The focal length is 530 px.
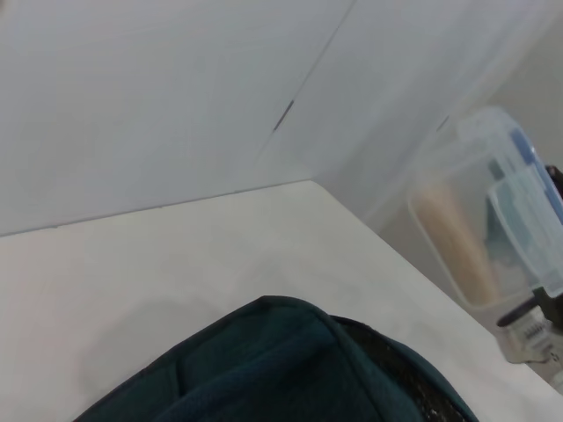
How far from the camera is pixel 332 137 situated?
81.8 cm

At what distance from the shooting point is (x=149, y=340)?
43.8 centimetres

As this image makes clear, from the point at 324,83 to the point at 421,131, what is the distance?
59.2 centimetres

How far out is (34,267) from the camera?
0.431 m

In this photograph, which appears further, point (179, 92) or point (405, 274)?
point (405, 274)

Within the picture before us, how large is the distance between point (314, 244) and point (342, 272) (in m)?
0.054

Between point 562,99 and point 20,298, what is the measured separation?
1494 millimetres

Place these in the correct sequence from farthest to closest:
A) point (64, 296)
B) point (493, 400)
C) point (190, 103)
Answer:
1. point (493, 400)
2. point (190, 103)
3. point (64, 296)

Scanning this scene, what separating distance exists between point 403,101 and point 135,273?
624mm

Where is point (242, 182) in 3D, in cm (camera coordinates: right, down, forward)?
(-4.4, -4.1, 69.9)

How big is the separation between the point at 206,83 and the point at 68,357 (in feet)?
0.849

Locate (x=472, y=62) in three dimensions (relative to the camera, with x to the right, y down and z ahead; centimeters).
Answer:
(39.9, -30.7, 109.7)

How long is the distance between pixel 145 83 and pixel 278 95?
8.03 inches

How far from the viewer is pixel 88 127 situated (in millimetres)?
420

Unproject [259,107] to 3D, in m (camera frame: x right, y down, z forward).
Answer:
(-0.018, -0.117, 0.590)

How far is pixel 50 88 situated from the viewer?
36.7 centimetres

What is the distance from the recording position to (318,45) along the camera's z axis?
586 millimetres

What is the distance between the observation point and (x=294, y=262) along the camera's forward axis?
66.1 cm

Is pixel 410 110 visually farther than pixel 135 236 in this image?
Yes

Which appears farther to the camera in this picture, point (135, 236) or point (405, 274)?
point (405, 274)

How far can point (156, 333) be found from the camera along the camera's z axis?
0.449 metres

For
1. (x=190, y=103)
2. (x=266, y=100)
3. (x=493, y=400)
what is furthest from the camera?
(x=493, y=400)

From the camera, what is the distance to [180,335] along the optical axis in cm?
46.3
